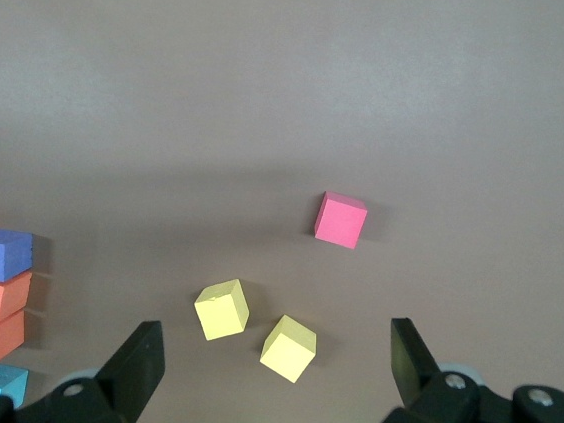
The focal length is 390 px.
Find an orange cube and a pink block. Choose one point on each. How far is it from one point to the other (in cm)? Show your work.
Orange cube: at (2, 298), depth ≈ 59.2 cm
Pink block: at (342, 213), depth ≈ 54.1 cm
Offset in the image plane ≈ 53.6 cm
Depth offset = 59.2 - 54.1 = 5.1 cm
Distance = √(offset in the image plane² + depth offset²) = √(53.6² + 5.1²) = 53.8 cm
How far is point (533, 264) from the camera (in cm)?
60.3
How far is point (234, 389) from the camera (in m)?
0.66
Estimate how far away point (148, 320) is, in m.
0.64
